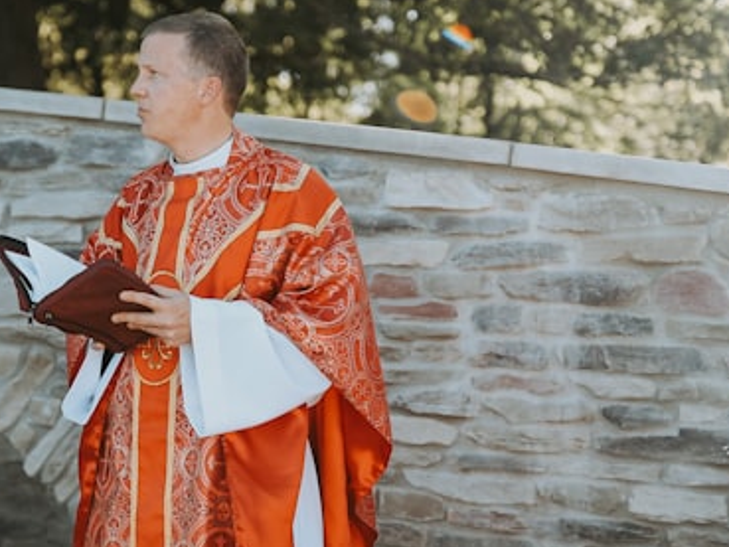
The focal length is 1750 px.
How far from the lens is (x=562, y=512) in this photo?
172 inches

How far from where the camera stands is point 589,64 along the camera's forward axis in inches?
372

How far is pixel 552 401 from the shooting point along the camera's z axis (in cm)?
438

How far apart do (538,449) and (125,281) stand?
1.56 metres

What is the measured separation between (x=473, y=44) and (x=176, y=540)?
6.39 metres

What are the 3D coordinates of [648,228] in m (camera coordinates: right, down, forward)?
(0.69, -0.11, 4.29)

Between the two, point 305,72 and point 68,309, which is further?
point 305,72

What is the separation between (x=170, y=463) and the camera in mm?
3323

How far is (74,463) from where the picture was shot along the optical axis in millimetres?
4753

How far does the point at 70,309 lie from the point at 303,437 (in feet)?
1.69

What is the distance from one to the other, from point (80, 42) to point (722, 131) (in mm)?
3643

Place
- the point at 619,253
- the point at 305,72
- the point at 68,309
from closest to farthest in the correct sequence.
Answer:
the point at 68,309, the point at 619,253, the point at 305,72

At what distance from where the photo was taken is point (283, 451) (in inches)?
130

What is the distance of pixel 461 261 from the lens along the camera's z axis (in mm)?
4452

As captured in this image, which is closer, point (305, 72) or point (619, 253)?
point (619, 253)

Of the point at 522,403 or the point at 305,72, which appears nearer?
the point at 522,403

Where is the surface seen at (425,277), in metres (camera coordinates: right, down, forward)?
(0.15, 0.01, 4.48)

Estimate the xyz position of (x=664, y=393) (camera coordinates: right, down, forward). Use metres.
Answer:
(0.73, 0.29, 4.28)

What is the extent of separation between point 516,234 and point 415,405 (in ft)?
1.66

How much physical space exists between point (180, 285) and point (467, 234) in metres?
1.26

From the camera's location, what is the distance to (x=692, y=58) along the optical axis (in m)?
9.55

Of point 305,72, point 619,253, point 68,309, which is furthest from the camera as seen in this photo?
point 305,72

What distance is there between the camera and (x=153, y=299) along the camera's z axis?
10.4 ft
